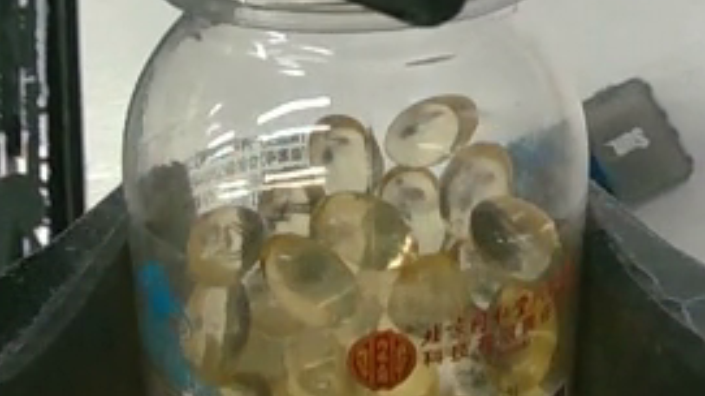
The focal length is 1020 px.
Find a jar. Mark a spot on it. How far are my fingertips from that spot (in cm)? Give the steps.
Where the fingertips would meet: at (364, 181), depth ≈ 14.9 cm
Jar: at (357, 186), depth ≈ 8.8 cm
Forward = object depth - fingertip depth = 8.8 - 14.9 = -6.1 cm
Right of the fingertips ≈ 0.0 cm
Down from the fingertips ≈ -0.6 cm
Total distance = √(forward² + right² + down²) = √((-6.1)² + 0.0² + (-0.6)²) = 6.1 cm
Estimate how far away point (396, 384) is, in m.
0.09
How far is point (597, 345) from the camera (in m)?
0.11
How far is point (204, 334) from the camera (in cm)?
9.6
